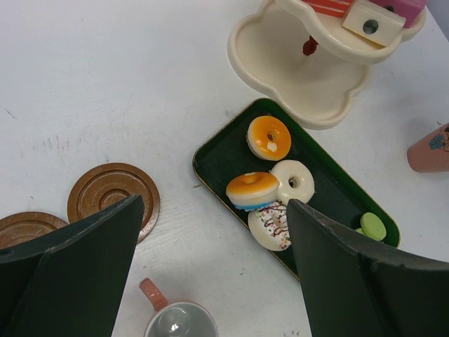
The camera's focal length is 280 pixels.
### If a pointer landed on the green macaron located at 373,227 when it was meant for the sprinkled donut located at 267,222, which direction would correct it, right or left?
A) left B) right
A)

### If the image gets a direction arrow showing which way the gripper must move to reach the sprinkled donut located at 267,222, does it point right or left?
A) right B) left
A)

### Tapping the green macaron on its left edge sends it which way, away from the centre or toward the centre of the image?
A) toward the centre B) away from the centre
B)

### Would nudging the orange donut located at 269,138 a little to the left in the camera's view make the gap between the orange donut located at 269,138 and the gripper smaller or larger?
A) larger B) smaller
B)

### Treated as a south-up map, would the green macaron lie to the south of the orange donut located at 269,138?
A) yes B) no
B)

